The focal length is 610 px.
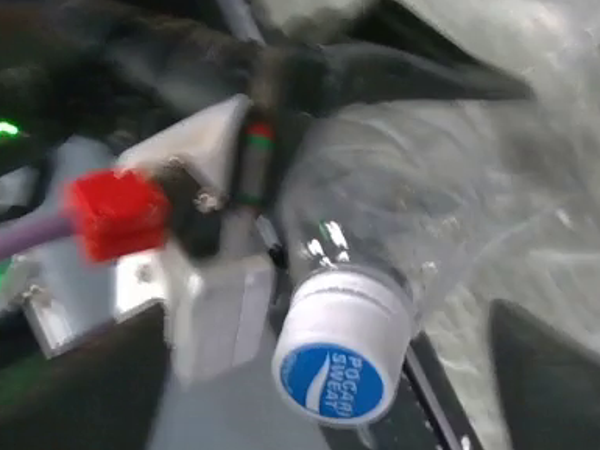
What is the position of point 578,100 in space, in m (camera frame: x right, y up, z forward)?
(0.158, 0.071, 0.336)

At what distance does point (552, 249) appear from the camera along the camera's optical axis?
363mm

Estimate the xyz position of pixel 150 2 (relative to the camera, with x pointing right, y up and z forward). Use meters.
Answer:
(-0.119, 0.179, 0.505)

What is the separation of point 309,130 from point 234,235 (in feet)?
0.141

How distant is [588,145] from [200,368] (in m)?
0.267

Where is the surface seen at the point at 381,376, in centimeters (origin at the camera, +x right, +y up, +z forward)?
(1.8, -3.3, 13.3)

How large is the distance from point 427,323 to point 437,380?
0.158ft

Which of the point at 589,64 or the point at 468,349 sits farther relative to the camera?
the point at 468,349

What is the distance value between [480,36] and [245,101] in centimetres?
23.5

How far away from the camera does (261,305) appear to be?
170mm

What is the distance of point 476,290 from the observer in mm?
406

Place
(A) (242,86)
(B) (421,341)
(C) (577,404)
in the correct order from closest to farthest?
(C) (577,404) → (A) (242,86) → (B) (421,341)

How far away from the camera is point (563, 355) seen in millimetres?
100

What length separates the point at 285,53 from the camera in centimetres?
17.9

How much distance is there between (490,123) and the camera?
1.229 ft

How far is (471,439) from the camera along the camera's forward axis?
43.9 cm

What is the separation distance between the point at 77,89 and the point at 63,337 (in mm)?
689

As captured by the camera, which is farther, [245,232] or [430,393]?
[430,393]

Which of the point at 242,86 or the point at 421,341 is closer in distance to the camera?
the point at 242,86

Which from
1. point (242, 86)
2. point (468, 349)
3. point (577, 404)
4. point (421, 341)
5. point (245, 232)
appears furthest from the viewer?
point (421, 341)

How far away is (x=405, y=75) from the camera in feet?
0.700

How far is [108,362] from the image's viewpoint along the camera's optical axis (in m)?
0.108

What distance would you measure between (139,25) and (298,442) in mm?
432
